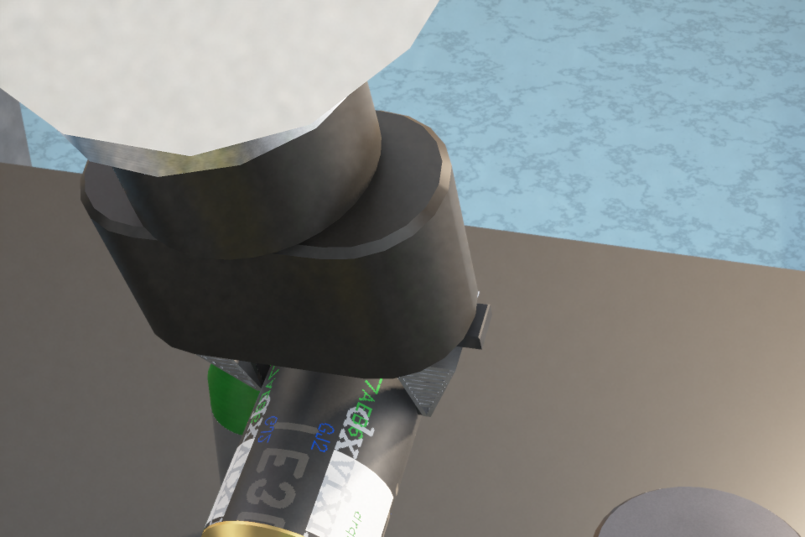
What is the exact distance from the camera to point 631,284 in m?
0.77

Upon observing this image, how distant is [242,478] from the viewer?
0.38 metres

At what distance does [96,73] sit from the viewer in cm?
21.3

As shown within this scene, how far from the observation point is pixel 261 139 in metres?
0.27

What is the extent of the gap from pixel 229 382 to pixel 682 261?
37.8 centimetres

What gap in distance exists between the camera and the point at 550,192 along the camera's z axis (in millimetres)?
2434

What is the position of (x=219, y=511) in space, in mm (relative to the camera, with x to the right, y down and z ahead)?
(-55, 72, 374)

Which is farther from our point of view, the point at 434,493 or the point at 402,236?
the point at 434,493

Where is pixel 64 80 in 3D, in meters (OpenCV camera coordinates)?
(-0.057, -0.032, 0.211)

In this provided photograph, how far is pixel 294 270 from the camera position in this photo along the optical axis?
0.32 metres

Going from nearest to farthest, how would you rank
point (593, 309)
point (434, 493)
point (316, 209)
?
point (316, 209) < point (434, 493) < point (593, 309)

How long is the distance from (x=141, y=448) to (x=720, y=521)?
1.075ft

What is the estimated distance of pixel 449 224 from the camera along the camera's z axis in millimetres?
325

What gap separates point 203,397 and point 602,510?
0.738 ft

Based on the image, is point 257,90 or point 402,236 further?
point 402,236

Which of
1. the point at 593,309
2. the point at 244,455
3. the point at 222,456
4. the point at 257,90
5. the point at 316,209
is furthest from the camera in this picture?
the point at 593,309

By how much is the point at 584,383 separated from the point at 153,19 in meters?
0.51

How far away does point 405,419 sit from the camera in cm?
39.9

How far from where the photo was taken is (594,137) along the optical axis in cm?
262.3

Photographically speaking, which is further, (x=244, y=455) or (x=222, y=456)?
(x=222, y=456)

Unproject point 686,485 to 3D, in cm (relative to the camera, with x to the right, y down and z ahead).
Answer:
(14.2, 10.8, 62.5)

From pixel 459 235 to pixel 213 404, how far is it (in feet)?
0.74

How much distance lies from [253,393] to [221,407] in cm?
1.9
